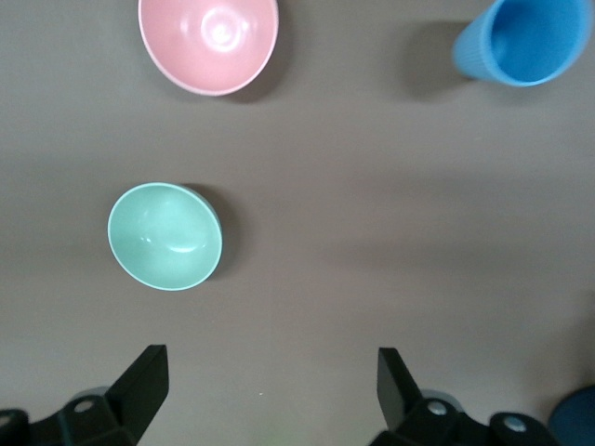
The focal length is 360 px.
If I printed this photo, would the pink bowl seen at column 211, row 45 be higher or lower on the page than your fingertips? Higher
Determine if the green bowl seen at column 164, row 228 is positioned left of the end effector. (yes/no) Yes
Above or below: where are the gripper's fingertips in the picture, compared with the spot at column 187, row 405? Above
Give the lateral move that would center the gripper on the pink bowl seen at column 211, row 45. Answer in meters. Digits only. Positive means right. -0.084
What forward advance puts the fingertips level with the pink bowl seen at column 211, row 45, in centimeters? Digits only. 26.1
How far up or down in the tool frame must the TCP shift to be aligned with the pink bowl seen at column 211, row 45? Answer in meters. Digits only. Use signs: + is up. 0.229
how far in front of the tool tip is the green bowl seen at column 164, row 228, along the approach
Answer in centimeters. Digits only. 30.7
